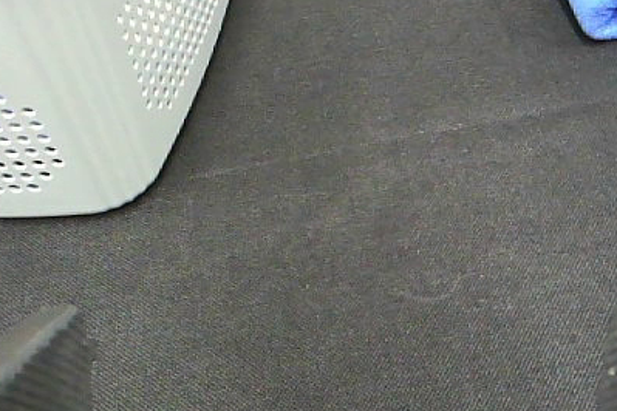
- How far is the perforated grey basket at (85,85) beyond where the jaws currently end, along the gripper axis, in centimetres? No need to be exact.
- 24cm
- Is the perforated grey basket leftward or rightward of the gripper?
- left
